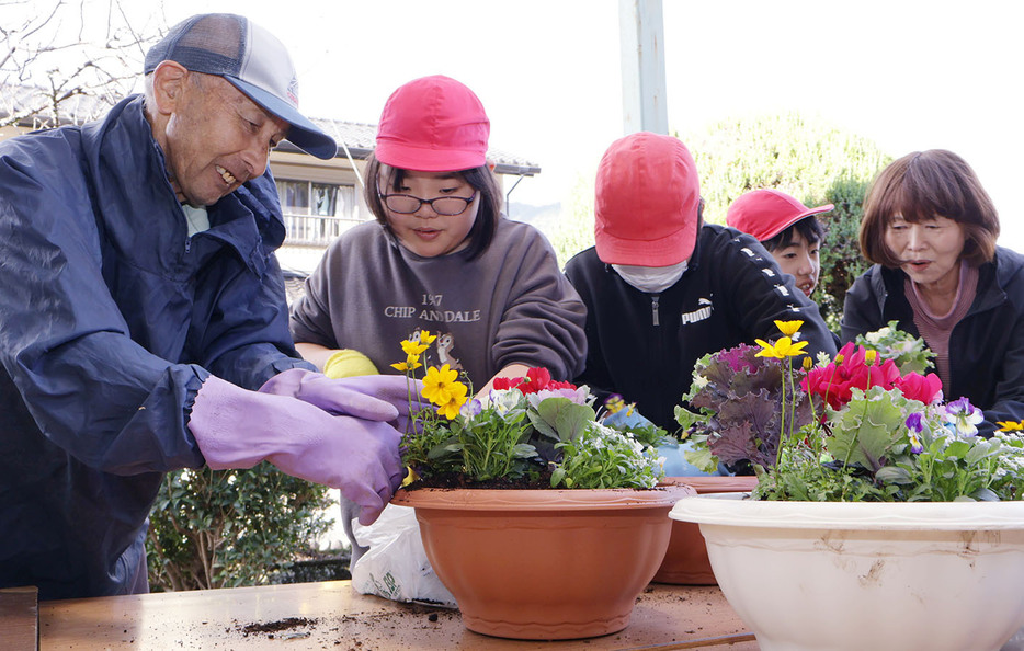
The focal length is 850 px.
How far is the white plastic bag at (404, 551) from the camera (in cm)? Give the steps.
Edges: (353, 588), (447, 589)
Physical size ≈ 14.1 cm
Apparent size = √((447 − 353)² + (589 − 588)²) = 94 px
Distance from the camera = focal length × physical size / apparent size = 850 × 14.1 / 94 = 127.5 cm
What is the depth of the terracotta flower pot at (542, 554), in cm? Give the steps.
Edges: (394, 497), (692, 495)
Physical size ≈ 35.4 cm
Apparent size = √((692 − 394)² + (497 − 495)²) = 298 px
Distance from the camera = focal length × physical size / apparent size = 850 × 35.4 / 298 = 101.0 cm
